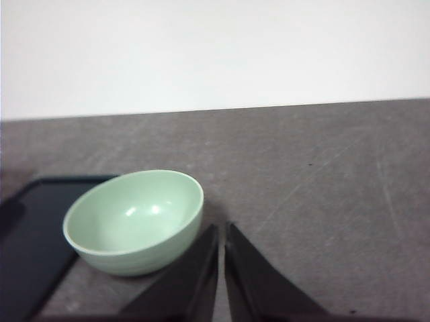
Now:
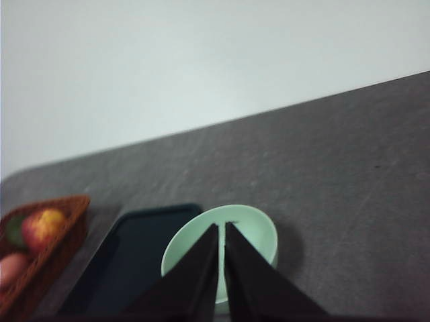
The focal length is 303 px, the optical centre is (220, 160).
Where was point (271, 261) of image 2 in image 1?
[191, 217]
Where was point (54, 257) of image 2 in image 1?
out of view
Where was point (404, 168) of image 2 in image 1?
[334, 168]
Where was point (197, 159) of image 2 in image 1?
[135, 139]
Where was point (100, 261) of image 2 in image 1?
out of view
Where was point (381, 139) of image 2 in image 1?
[318, 144]
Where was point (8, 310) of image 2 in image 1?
out of view
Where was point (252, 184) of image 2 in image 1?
[188, 165]
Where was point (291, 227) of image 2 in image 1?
[219, 205]
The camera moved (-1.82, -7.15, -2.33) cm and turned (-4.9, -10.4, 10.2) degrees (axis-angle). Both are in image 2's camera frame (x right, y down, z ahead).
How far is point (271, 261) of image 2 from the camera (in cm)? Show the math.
In image 1: (191, 217)
Lens distortion: small
Corrected for the turn = (191, 217) rotated by (4.9, 10.4, -10.2) degrees = (254, 190)
Parallax in y = 190 - 261 = -71 px
Pixels from centre = 190 - 160 = 30 px
Depth = (focal length * move down - pixels from centre * move ahead) / parallax = (303 * (-7.15) - 30 * (-2.33)) / (-71) = (-2166.45 - (-69.9)) / (-71) = -2096.55 / (-71) = 29.5 cm
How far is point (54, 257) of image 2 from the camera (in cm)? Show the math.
In image 1: out of view, so can't triangulate
Depth: about 45.6 cm
